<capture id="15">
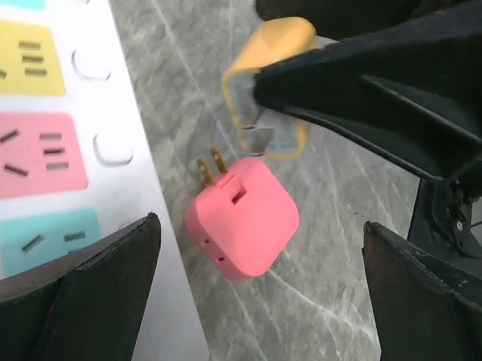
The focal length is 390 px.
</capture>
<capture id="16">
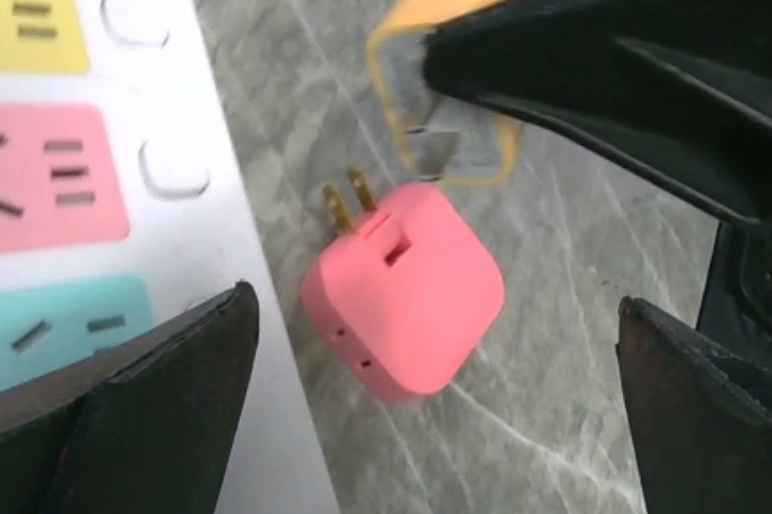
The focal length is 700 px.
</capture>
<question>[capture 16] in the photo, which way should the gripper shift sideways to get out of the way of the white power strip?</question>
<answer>right</answer>
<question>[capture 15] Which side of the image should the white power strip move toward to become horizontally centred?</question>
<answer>right</answer>
